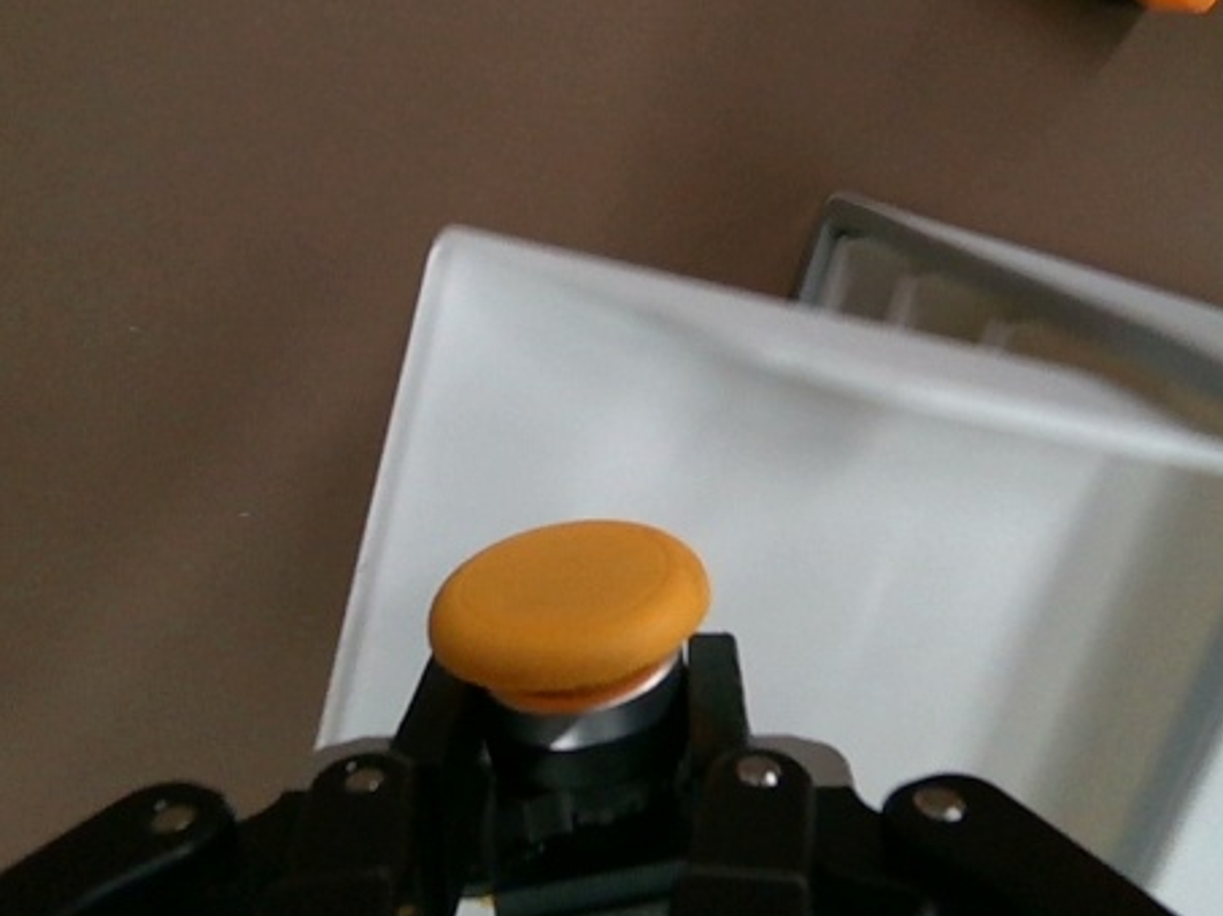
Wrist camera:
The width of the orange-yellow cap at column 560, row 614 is 0.037 meters.
